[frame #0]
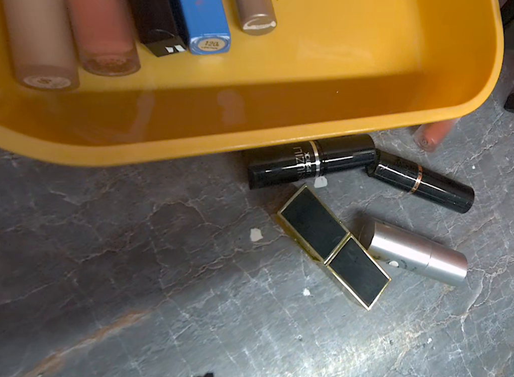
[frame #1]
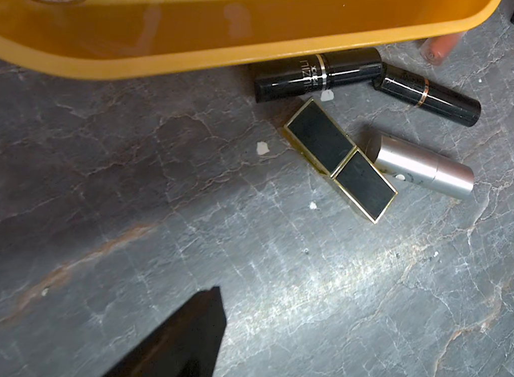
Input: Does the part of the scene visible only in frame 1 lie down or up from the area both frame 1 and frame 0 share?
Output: Down
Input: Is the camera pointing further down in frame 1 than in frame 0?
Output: Yes
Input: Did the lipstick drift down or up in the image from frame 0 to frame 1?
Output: Up
